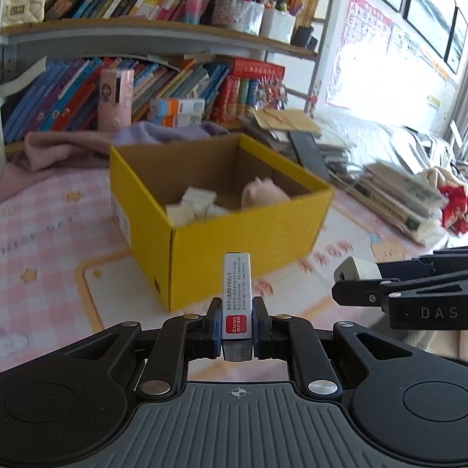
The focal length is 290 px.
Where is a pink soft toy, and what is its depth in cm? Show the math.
Position in the image: (262, 197)
Edges: (242, 194), (281, 189)
Span in the image = sqrt((281 - 242)**2 + (194 - 189)**2) = 39 px
Physical span ~ 5.6 cm
Depth = focal length * physical span / span in the image = 290 * 5.6 / 39 = 41.6 cm
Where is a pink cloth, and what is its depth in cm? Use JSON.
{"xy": [60, 147], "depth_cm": 46.6}
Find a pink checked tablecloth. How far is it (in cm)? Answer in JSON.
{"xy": [18, 238], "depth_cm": 33.0}
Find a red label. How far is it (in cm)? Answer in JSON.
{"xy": [236, 324], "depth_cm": 11.2}
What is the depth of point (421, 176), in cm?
145.2
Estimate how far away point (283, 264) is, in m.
0.392
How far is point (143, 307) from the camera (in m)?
0.298
